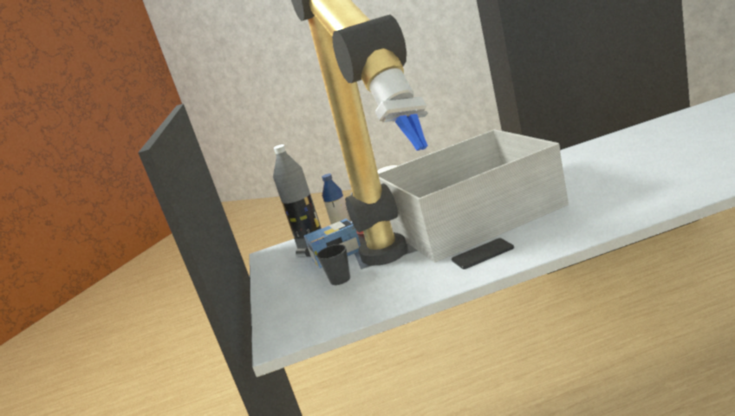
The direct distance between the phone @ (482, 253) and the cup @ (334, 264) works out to 0.4 m.
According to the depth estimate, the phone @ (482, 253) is 1.4 m from the camera.
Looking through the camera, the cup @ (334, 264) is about 1.4 m away.
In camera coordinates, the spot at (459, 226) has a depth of 1.4 m.
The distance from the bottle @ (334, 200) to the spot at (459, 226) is 0.4 m.
